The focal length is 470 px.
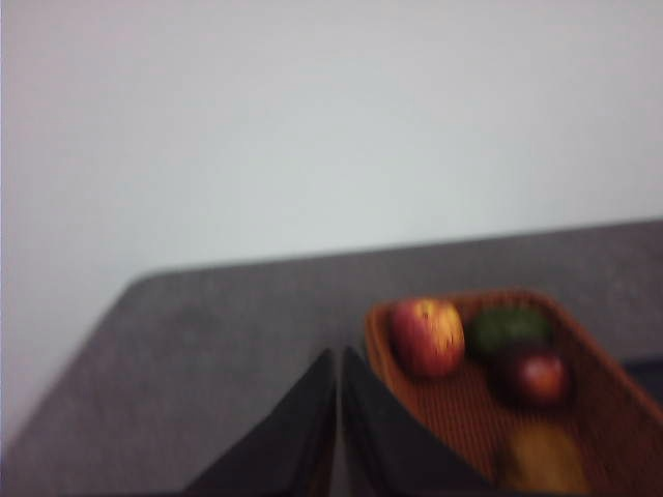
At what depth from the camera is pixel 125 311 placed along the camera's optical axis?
2.154 feet

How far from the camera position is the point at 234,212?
2.394 feet

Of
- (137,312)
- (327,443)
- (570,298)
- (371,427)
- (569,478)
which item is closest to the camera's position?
(371,427)

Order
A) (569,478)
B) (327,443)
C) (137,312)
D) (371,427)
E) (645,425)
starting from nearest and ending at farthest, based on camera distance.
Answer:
1. (371,427)
2. (327,443)
3. (569,478)
4. (645,425)
5. (137,312)

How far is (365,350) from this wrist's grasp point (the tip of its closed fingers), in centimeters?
41.3

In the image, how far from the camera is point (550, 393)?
38.0 centimetres

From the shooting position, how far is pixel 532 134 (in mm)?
732

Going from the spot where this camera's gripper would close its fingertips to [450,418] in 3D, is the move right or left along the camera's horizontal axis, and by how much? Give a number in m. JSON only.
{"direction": "right", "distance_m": 0.095}

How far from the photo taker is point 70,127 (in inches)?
25.83

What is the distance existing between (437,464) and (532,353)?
0.36m

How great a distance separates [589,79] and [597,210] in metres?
0.22

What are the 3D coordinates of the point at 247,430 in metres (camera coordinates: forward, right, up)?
(0.433, -0.085, -0.166)

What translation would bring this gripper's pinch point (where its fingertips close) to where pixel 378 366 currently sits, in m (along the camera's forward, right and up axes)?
(0.283, 0.033, -0.071)

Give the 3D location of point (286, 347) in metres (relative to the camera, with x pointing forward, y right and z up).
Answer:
(0.547, -0.062, -0.115)

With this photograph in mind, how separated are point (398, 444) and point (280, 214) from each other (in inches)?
26.56

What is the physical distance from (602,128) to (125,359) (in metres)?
0.76

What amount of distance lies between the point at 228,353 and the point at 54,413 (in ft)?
0.58

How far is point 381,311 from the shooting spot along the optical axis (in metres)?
0.48

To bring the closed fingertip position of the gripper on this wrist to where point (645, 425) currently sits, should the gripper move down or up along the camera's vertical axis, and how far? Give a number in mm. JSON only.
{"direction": "down", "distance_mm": 94}

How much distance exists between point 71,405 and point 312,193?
0.42 metres

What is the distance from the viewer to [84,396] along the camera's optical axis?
49.4 centimetres

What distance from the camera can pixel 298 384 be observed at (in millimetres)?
101

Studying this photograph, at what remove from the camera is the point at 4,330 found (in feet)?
2.50

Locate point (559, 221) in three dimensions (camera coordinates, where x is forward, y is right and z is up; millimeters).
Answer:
(798, 372, 48)

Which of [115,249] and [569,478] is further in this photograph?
[115,249]

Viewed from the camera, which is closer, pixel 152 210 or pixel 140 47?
pixel 140 47

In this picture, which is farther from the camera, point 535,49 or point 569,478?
point 535,49
